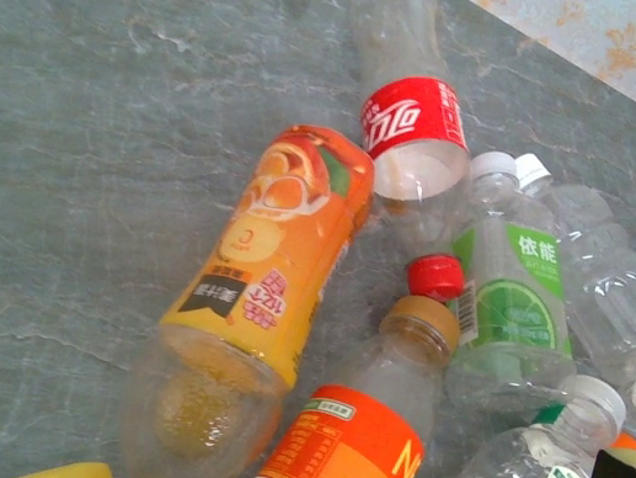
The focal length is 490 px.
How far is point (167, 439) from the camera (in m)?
0.171
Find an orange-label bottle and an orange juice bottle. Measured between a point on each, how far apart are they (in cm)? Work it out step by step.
Orange-label bottle: pixel (254, 296), depth ≈ 19.3 cm
Orange juice bottle: pixel (212, 378), depth ≈ 17.7 cm
Offset in the image plane ≈ 3.3 cm
Depth offset = 19.3 - 17.7 = 1.6 cm
Straight-line distance = sqrt(offset in the image plane^2 + depth offset^2) = sqrt(3.3^2 + 1.6^2) = 3.7 cm
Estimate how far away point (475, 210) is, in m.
0.277
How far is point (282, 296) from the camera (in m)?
0.199
